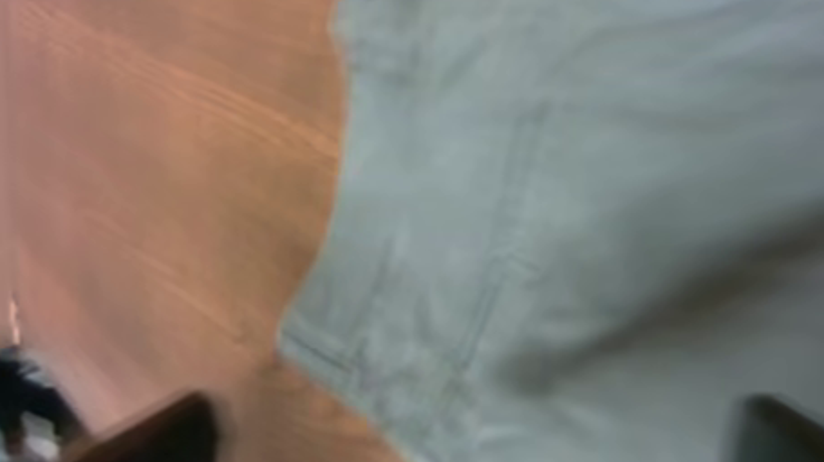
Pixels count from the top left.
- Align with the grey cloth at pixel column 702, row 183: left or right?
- right
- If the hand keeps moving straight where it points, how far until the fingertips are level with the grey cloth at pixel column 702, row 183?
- ~0.129 metres
